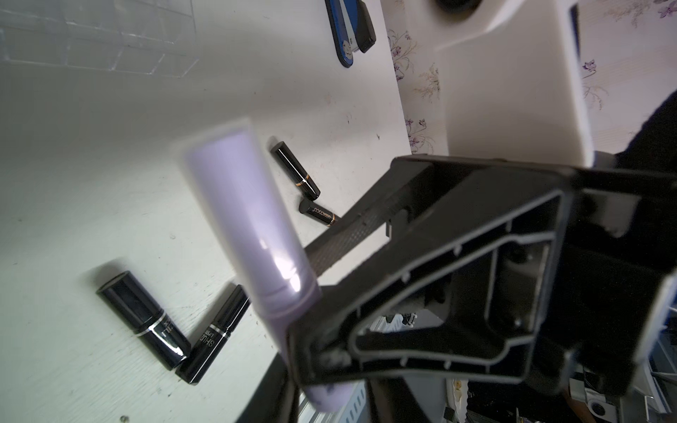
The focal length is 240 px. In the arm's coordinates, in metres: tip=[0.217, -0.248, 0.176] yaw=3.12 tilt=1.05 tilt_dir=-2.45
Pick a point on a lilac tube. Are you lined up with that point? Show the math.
Lilac tube: at (273, 297)
Where the gripper would land, going straight down: (173, 292)
Gap right in the image ≈ -0.034 m (measured in the arm's xy plane; from this camera angle, the point appears right of the landing spot)
Gap up in the image ≈ 0.022 m (measured in the arm's xy plane; from this camera angle, the point appears below the landing spot)
Image right, in the arm's axes = (cos(yaw), sin(yaw)) = (cos(3.12), sin(3.12)) = (-1.000, 0.022)
Image up, in the arm's axes = (-sin(yaw), cos(yaw)) = (-0.022, -1.000)
Move = gap right × image right + gap up × image up = -0.034 × (-1.000, 0.022) + 0.022 × (-0.022, -1.000) = (0.034, -0.023) m
Target = tip + move = (0.217, -0.248) + (0.034, -0.023) = (0.251, -0.271) m
Distance to move = √(0.034² + (-0.023)²) = 0.041 m
Lined up (within 0.02 m)? 0.041 ≥ 0.02, so no
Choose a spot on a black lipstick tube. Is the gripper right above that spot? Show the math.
Black lipstick tube: at (285, 157)
Where the gripper would land, going straight down: (173, 292)
Gap right in the image ≈ 0.097 m
Gap up in the image ≈ 0.129 m
Image right, in the arm's axes = (cos(yaw), sin(yaw)) = (cos(3.12), sin(3.12)) = (-1.000, 0.022)
Image up, in the arm's axes = (-sin(yaw), cos(yaw)) = (-0.022, -1.000)
Move = gap right × image right + gap up × image up = 0.097 × (-1.000, 0.022) + 0.129 × (-0.022, -1.000) = (-0.100, -0.127) m
Target = tip + move = (0.217, -0.248) + (-0.100, -0.127) = (0.117, -0.375) m
Distance to move = √((-0.100)² + (-0.127)²) = 0.162 m
Lined up (within 0.02 m)? 0.162 ≥ 0.02, so no
